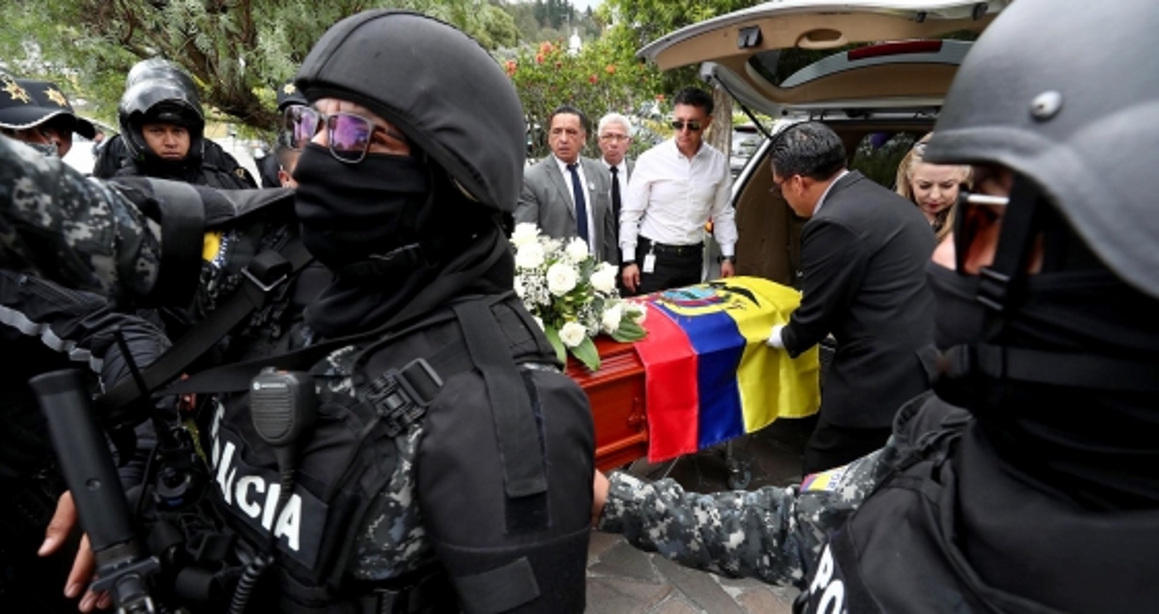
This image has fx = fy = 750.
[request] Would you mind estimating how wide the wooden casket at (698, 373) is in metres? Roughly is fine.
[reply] 0.5 metres
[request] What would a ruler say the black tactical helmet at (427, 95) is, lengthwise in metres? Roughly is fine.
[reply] 0.3 metres
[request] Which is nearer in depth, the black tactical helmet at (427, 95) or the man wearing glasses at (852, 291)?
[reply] the black tactical helmet
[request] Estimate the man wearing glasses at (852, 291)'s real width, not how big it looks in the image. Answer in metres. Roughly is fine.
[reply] 0.5 metres
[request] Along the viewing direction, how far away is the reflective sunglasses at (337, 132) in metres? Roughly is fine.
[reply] 1.1 metres
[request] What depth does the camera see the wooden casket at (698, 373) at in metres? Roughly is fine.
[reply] 2.5 metres
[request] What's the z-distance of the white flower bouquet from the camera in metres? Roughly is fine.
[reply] 2.3 metres
